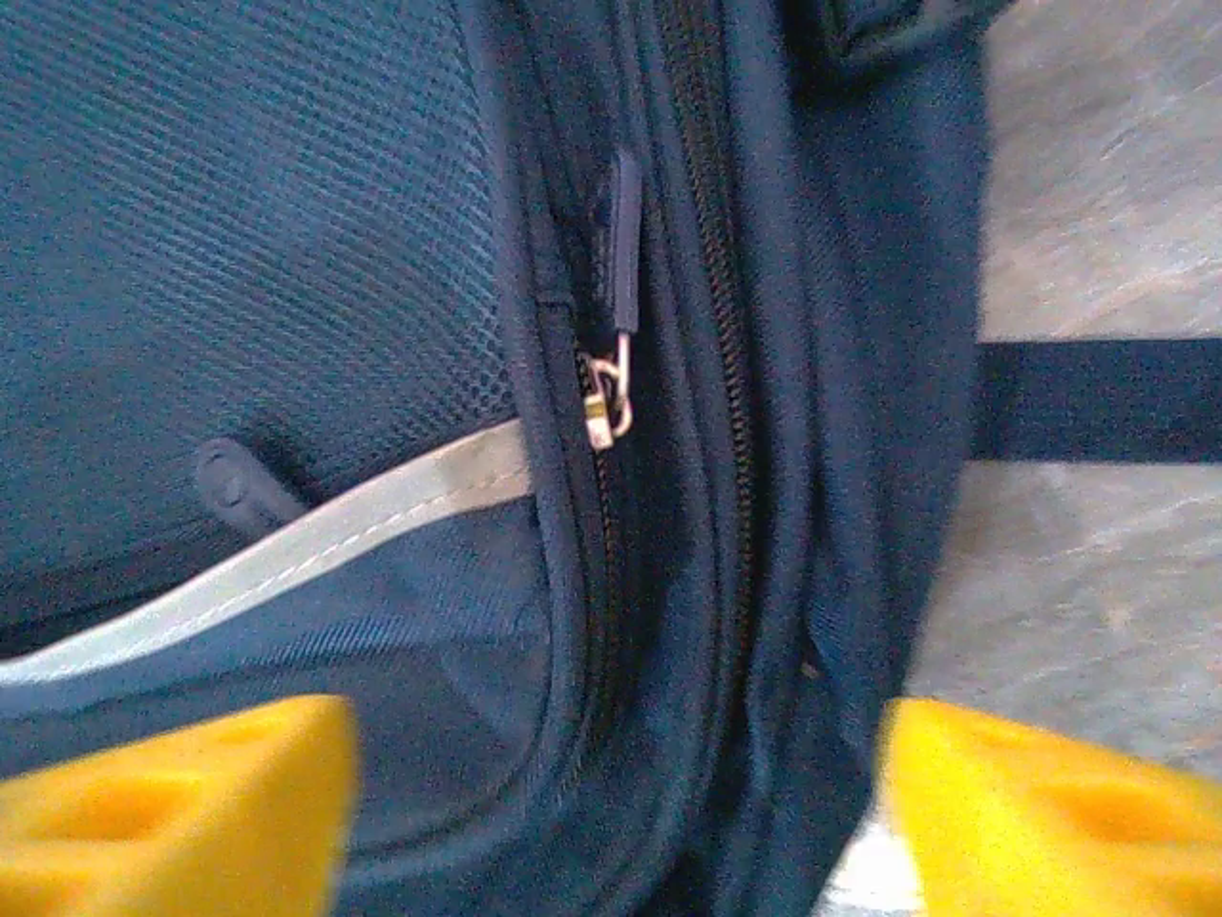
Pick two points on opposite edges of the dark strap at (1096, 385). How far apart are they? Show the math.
Actual size: about 2.3 cm
Edge pixels: (1096, 342), (1096, 461)
Size in pixels = 461 - 342 = 119 px
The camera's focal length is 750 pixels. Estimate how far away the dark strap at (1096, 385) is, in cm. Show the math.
Distance from the camera = focal length * actual size / size in pixels = 750 * 2.3 / 119 = 14.5 cm
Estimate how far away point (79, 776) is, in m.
0.07
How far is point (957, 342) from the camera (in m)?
0.15
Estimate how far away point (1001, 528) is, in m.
0.15
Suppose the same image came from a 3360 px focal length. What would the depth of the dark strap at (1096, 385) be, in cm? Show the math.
Distance from the camera = focal length * actual size / size in pixels = 3360 * 2.3 / 119 = 64.9 cm
